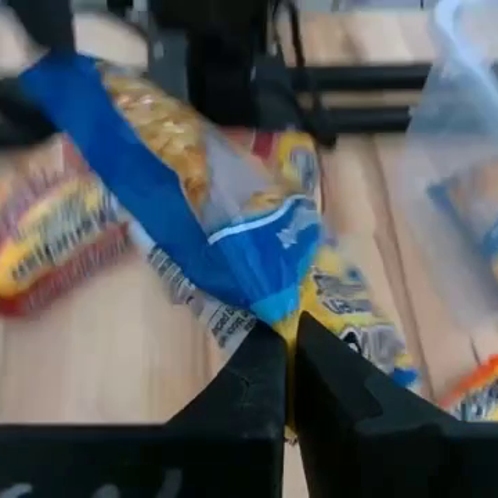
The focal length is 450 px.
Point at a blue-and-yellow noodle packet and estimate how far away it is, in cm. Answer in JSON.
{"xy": [233, 223], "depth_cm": 10.1}
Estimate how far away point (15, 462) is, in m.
0.035
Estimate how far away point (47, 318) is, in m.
0.308
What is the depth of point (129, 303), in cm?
31.7
